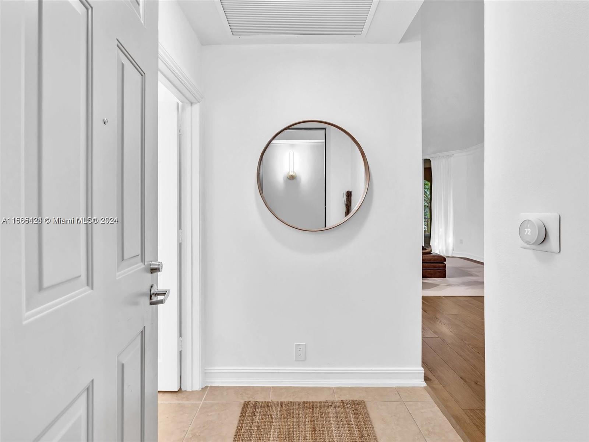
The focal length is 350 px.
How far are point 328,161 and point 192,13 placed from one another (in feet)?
3.95

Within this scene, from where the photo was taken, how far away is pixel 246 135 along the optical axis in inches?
93.6

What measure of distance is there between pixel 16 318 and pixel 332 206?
2.01 m

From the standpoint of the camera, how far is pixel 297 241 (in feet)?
7.89

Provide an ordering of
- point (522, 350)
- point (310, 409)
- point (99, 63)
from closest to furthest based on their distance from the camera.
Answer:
point (99, 63) < point (522, 350) < point (310, 409)

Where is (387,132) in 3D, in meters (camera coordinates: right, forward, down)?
(0.63, 2.36, -0.60)

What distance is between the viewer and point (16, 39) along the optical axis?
522 mm

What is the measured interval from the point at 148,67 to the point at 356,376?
2.19m

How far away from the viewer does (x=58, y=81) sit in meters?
0.63

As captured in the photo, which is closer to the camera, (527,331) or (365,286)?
(527,331)

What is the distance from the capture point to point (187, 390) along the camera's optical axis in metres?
2.30

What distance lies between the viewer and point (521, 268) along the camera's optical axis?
924mm

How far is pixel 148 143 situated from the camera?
1.08 m

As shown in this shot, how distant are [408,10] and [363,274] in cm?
162

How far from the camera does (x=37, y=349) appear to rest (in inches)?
22.2

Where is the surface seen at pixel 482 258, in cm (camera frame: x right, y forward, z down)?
(425, 786, 84)

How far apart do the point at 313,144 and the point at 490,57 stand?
1406 mm

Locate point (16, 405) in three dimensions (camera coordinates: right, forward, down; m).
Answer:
(-0.41, 0.52, 0.27)

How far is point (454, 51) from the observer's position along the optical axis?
3312 millimetres

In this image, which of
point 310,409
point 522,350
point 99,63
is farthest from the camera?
point 310,409

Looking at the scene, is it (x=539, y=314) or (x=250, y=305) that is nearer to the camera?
(x=539, y=314)

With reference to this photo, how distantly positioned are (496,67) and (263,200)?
5.21 feet

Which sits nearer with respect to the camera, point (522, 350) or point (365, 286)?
point (522, 350)
